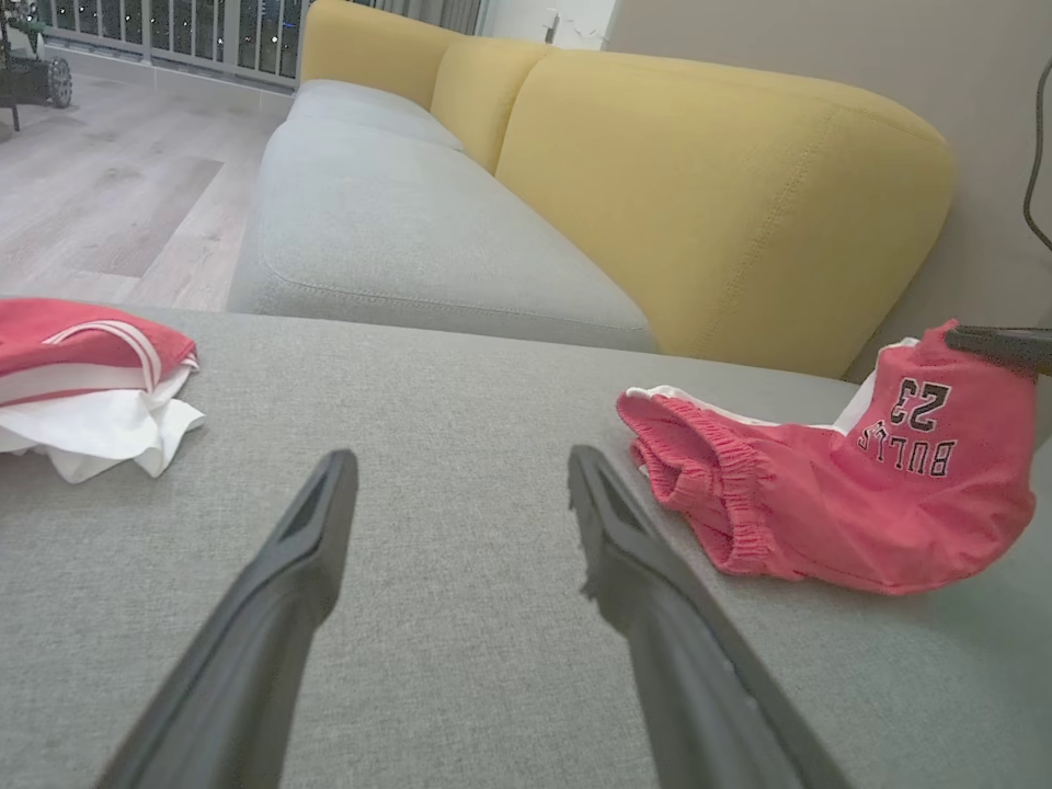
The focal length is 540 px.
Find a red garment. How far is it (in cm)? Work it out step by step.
Position in the image: (880, 502)
Endpoints: (679, 511), (1033, 436)
Size in pixels = sqrt((1033 - 679)**2 + (511 - 436)**2) = 362 px
True size ~ 19.2 cm
Depth = focal length * true size / size in pixels = 540 * 19.2 / 362 = 28.6 cm
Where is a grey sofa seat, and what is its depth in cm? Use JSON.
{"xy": [393, 239], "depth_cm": 69.6}
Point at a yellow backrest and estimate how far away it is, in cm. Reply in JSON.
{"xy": [744, 187], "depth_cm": 68.9}
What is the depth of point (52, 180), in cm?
159.7
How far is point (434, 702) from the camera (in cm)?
20.1
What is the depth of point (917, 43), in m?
0.779
